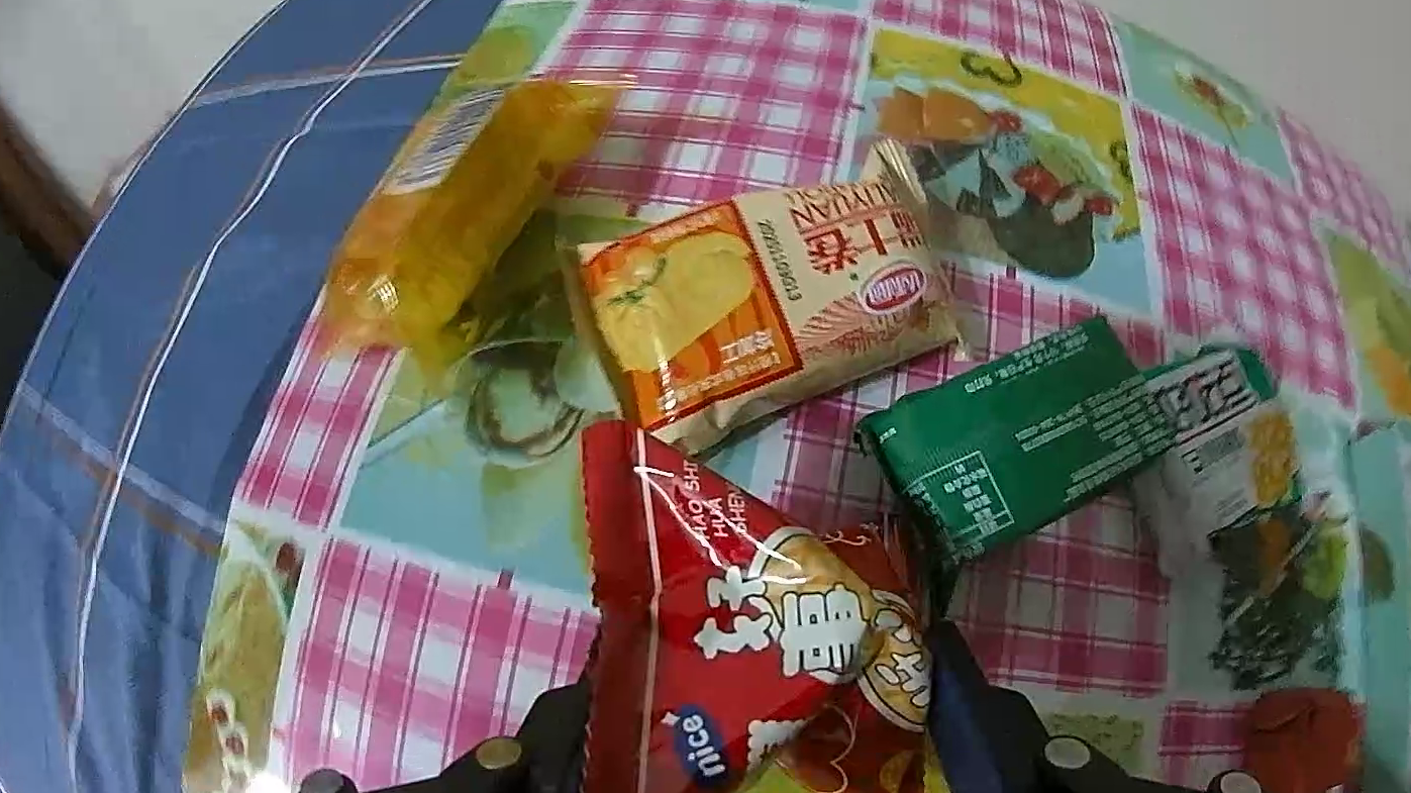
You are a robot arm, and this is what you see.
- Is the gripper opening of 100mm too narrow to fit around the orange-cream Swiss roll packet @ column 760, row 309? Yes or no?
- No.
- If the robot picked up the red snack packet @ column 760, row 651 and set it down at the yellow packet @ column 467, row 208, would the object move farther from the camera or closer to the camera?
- Farther.
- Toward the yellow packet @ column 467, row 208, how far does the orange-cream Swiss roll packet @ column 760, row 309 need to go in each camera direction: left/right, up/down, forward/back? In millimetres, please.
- Left by 76mm, up by 31mm and back by 3mm.
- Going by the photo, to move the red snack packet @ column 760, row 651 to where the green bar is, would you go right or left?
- Right.
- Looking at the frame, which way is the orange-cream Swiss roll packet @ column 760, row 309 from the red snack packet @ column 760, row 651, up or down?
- Up.
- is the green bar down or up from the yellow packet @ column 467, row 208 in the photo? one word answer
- Down.
